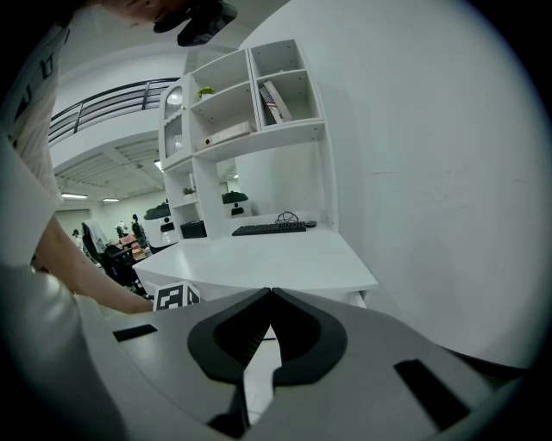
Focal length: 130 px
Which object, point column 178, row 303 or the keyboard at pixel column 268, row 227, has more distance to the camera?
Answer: The keyboard at pixel column 268, row 227
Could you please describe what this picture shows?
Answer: A fisheye view from a gripper shows a white desk with a hutch of shelves above it, a dark keyboard on the desktop, a plain pale wall to the right, and a person's arm and a busy room to the left.
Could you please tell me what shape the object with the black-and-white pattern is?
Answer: It is shaped like a cube.
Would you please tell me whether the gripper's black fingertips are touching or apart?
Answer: The fingertips are touching at their tips.
